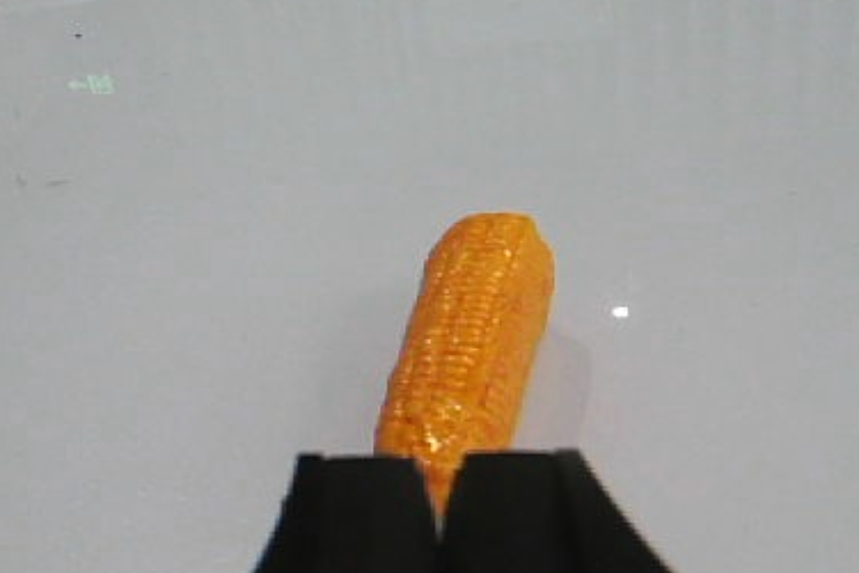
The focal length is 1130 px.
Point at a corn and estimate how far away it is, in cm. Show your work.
Pixel: (473, 328)
Opposite edges: (403, 340), (530, 380)
Span in pixels = √((530 − 403)² + (380 − 340)²) = 133 px
Actual span ≈ 4.2 cm
Depth = focal length × actual span ÷ span in pixels = 1130 × 4.2 ÷ 133 = 35.7 cm
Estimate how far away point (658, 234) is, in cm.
46.8
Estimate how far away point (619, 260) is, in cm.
45.4
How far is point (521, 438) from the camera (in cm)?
37.0
